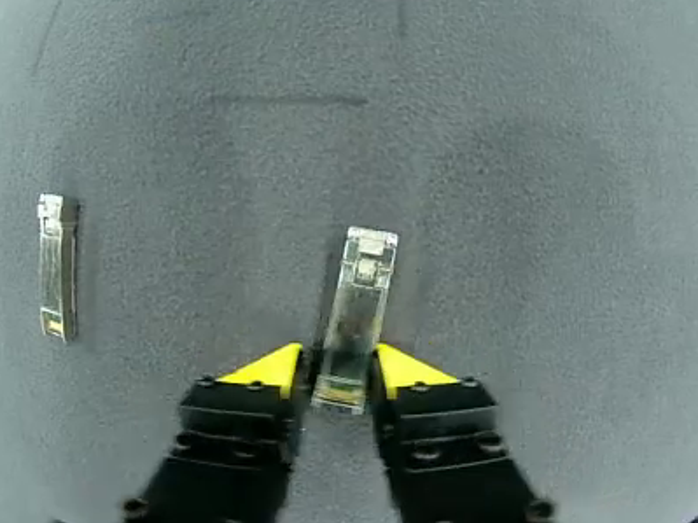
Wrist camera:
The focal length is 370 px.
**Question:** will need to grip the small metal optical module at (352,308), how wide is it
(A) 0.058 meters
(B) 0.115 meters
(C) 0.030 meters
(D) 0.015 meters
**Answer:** (D) 0.015 meters

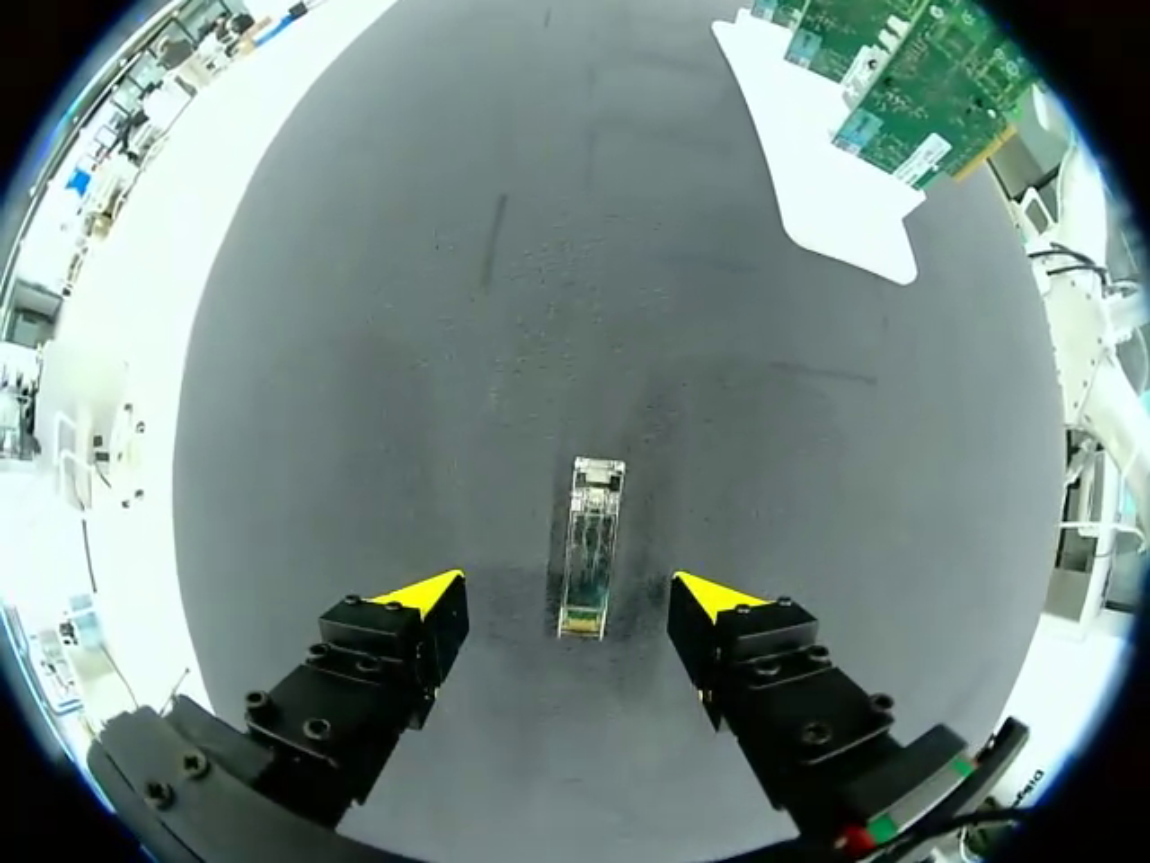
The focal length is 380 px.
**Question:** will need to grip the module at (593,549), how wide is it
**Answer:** 0.016 meters

